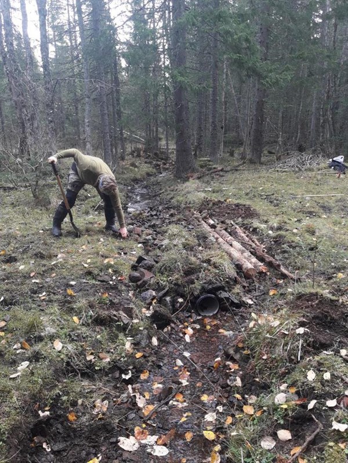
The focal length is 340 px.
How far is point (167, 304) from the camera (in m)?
4.418
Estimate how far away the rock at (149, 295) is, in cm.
455.9
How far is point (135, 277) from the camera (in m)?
4.855
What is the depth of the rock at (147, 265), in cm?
510.9
